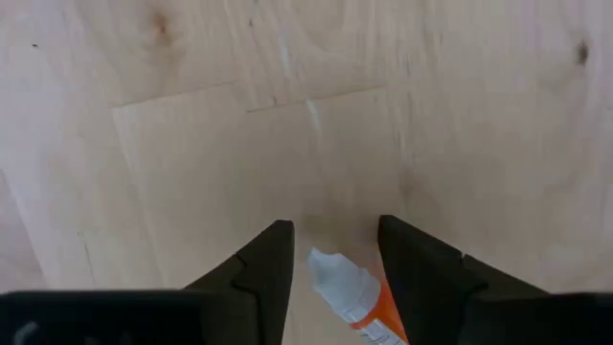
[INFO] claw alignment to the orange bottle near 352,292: 0 cm to the right, 2 cm down
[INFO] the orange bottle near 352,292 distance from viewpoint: 10 cm
